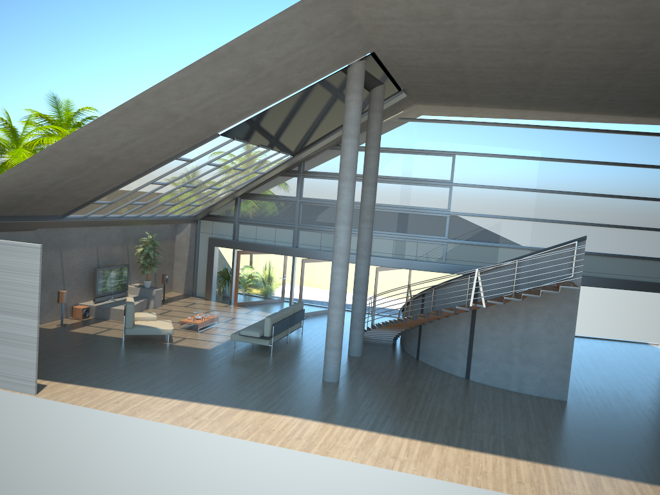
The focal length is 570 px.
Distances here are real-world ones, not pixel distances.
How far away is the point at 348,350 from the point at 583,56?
8679 millimetres

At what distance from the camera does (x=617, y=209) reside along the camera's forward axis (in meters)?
17.3

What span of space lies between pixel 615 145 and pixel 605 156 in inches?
16.5

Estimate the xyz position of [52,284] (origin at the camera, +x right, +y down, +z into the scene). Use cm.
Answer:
(-763, 102, 1572)

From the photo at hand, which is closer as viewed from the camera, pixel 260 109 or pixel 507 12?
pixel 507 12

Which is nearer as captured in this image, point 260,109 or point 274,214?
point 260,109

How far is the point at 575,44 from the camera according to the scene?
1038 centimetres

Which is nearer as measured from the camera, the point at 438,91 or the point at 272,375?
the point at 272,375

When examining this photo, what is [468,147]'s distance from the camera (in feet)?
58.2

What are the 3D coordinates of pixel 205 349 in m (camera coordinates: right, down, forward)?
(-3.12, 2.55, 14.35)

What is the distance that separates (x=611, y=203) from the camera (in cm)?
1732

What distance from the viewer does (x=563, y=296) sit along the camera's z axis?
1238 cm

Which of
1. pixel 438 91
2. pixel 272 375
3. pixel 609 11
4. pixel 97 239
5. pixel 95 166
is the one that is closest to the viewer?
pixel 609 11

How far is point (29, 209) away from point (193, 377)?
17.3 ft

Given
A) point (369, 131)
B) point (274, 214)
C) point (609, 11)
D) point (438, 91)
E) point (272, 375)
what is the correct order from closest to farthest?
point (609, 11) → point (272, 375) → point (369, 131) → point (438, 91) → point (274, 214)

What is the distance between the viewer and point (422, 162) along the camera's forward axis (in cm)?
1801

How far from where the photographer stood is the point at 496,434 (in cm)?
1033

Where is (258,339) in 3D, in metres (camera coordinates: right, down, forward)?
(-1.81, 2.33, 14.42)

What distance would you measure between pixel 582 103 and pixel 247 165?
942 centimetres

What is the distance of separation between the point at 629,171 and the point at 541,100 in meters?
4.05

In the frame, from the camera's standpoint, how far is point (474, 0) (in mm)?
8591

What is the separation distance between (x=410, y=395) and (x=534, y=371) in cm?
291

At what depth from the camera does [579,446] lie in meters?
10.0
